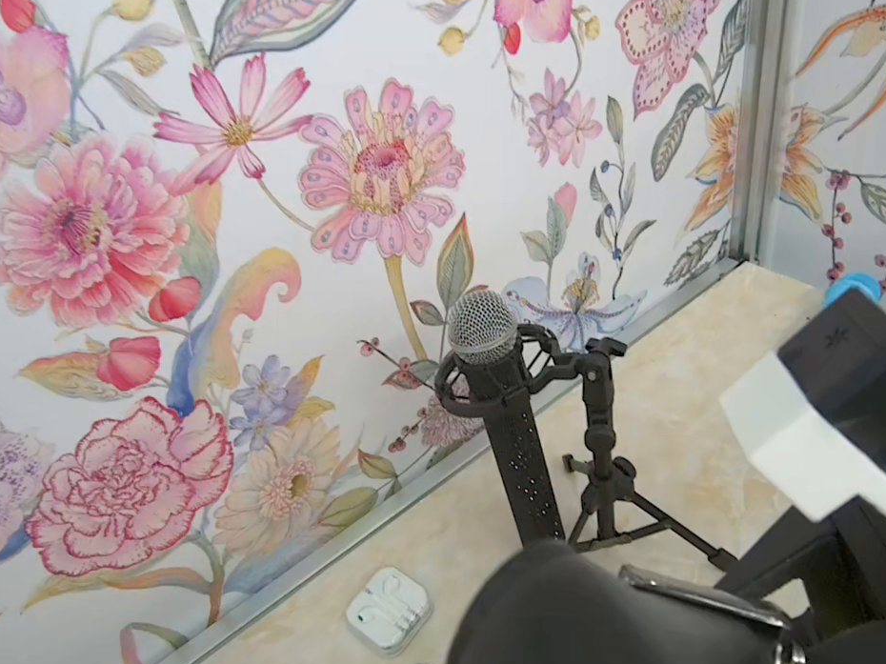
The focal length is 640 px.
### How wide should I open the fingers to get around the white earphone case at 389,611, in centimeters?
around 6 cm

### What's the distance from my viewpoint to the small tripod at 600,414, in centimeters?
around 44 cm

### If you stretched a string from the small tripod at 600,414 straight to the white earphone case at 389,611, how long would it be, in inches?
around 9 in

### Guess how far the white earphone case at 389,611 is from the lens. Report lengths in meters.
around 0.53 m

